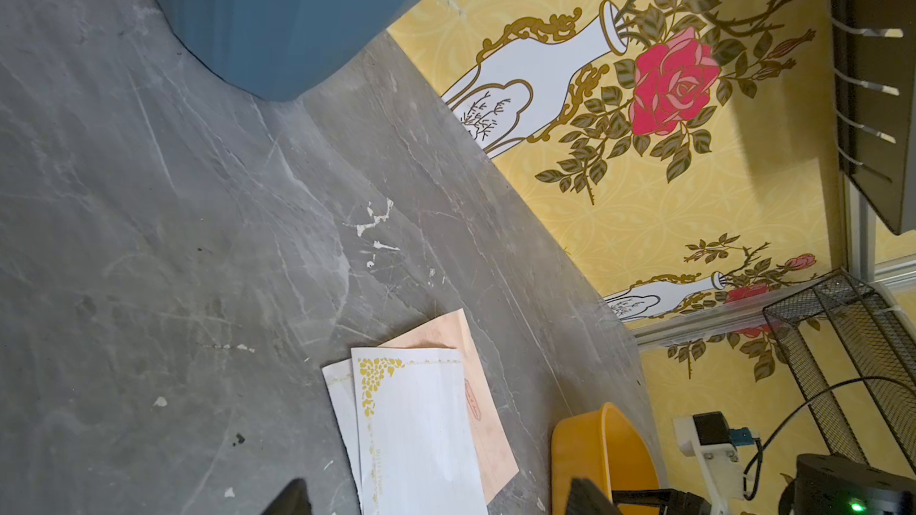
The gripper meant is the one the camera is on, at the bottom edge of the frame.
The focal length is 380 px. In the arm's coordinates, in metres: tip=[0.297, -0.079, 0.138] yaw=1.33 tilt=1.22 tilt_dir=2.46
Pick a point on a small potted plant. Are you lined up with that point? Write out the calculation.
Small potted plant: pixel (275, 18)
Where the gripper would land if it went straight down: (217, 514)
Error right in the image ≈ -0.060 m (measured in the arm's xy plane; from this camera angle, the point appears right of the landing spot)
Error up in the image ≈ 0.207 m
Image right, in the arm's axes = (cos(yaw), sin(yaw)) = (cos(1.33), sin(1.33)) = (0.238, 0.971)
Image up, in the arm's axes = (-sin(yaw), cos(yaw)) = (-0.971, 0.238)
Move = error right × image right + error up × image up = -0.060 × (0.238, 0.971) + 0.207 × (-0.971, 0.238) = (-0.215, -0.009) m
Goal = tip + move = (0.297, -0.079) + (-0.215, -0.009) = (0.082, -0.088) m
Distance to move = √((-0.215)² + (-0.009)²) = 0.215 m
Lined up (within 0.02 m)? 0.215 ≥ 0.02, so no
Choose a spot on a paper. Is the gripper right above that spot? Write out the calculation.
Paper: pixel (426, 513)
Where the gripper would land if it went straight down: (217, 514)
Error right in the image ≈ 0.125 m
Error up in the image ≈ 0.003 m
Image right, in the arm's axes = (cos(yaw), sin(yaw)) = (cos(1.33), sin(1.33)) = (0.238, 0.971)
Image up, in the arm's axes = (-sin(yaw), cos(yaw)) = (-0.971, 0.238)
Move = error right × image right + error up × image up = 0.125 × (0.238, 0.971) + 0.003 × (-0.971, 0.238) = (0.027, 0.122) m
Goal = tip + move = (0.297, -0.079) + (0.027, 0.122) = (0.324, 0.043) m
Distance to move = √(0.027² + 0.122²) = 0.125 m
Lined up (within 0.02 m)? 0.125 ≥ 0.02, so no
